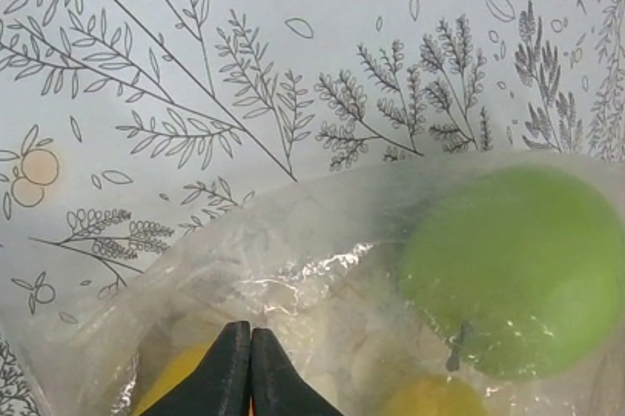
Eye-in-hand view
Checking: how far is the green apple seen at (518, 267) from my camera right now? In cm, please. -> Approximately 19.8 cm.
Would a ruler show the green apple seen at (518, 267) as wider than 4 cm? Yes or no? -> Yes.
